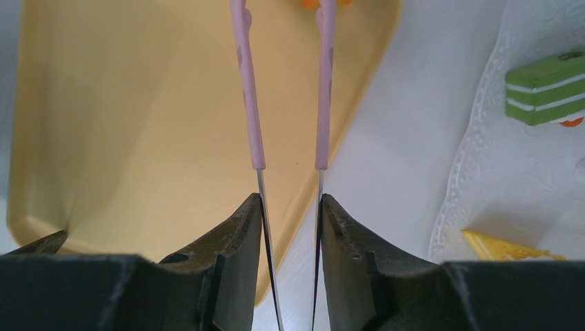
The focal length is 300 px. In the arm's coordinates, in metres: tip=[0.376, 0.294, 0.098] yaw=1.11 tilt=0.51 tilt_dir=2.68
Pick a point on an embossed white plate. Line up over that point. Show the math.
Embossed white plate: pixel (514, 199)
Going straight down, the gripper lands at: (292, 146)
Offset right in the image ≈ 0.185 m
Offset up in the image ≈ -0.045 m
Image right, in the arm's axes = (cos(yaw), sin(yaw)) = (cos(1.11), sin(1.11)) = (0.445, 0.896)
Image up, in the arm's axes = (-sin(yaw), cos(yaw)) = (-0.896, 0.445)
Move = offset right × image right + offset up × image up = 0.185 × (0.445, 0.896) + (-0.045) × (-0.896, 0.445) = (0.123, 0.146) m
New position = tip + move = (0.376, 0.294) + (0.123, 0.146) = (0.499, 0.440) m
Distance to move = √(0.123² + 0.146²) = 0.191 m
Lined up already (within 0.02 m)? 0.191 ≥ 0.02, so no
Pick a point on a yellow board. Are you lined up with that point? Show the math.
Yellow board: pixel (132, 172)
Going straight down, the gripper lands at: (292, 146)
Offset right in the image ≈ -0.129 m
Offset up in the image ≈ -0.022 m
Image right, in the arm's axes = (cos(yaw), sin(yaw)) = (cos(1.11), sin(1.11)) = (0.445, 0.896)
Image up, in the arm's axes = (-sin(yaw), cos(yaw)) = (-0.896, 0.445)
Move = offset right × image right + offset up × image up = -0.129 × (0.445, 0.896) + (-0.022) × (-0.896, 0.445) = (-0.038, -0.125) m
New position = tip + move = (0.376, 0.294) + (-0.038, -0.125) = (0.338, 0.169) m
Distance to move = √((-0.038)² + (-0.125)²) = 0.131 m
Lined up (within 0.02 m)? 0.131 ≥ 0.02, so no
